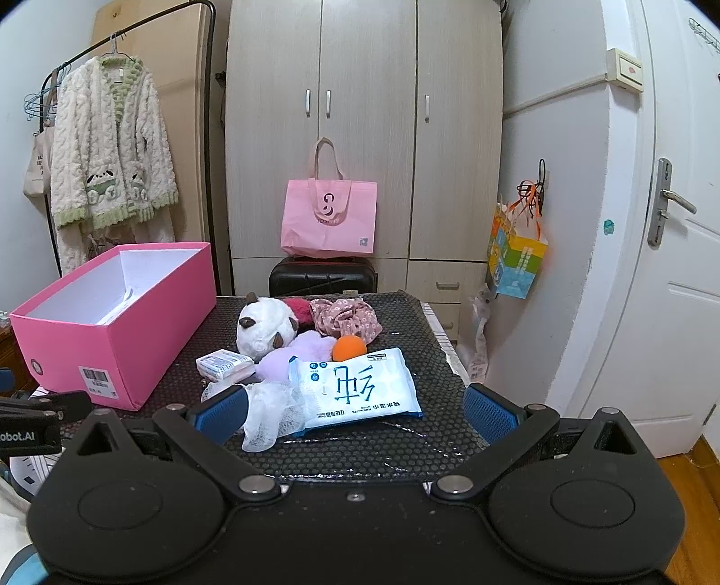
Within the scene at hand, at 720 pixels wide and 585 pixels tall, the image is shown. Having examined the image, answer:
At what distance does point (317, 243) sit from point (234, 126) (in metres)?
0.553

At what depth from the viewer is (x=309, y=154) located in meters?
1.096

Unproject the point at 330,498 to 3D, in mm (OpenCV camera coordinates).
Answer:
(-4, 33, 53)

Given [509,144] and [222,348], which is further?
[509,144]

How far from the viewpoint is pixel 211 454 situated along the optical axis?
0.064 meters

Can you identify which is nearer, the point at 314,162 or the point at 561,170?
the point at 561,170

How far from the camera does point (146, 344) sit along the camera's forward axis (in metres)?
0.323

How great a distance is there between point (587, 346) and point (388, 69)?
1.091m

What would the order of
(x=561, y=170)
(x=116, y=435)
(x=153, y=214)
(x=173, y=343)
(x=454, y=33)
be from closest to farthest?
1. (x=116, y=435)
2. (x=173, y=343)
3. (x=561, y=170)
4. (x=454, y=33)
5. (x=153, y=214)

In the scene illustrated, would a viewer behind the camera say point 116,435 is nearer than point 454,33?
Yes

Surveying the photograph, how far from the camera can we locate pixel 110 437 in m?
0.065

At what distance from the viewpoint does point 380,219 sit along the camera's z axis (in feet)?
3.972

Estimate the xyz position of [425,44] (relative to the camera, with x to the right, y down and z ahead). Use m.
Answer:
(0.253, -0.971, 0.910)

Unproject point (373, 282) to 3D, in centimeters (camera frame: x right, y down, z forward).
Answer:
(6.1, -9.8, 110.9)

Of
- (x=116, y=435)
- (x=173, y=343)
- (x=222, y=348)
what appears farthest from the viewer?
(x=222, y=348)

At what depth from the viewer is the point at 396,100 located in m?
1.013

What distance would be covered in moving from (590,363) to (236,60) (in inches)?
59.39

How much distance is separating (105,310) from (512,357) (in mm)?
1156

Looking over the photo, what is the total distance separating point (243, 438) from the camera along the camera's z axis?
0.954 ft

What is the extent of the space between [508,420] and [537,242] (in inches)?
34.04

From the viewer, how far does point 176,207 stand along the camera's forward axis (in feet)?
4.125

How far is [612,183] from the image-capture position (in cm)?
53.5

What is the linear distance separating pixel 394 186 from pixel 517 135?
0.510m
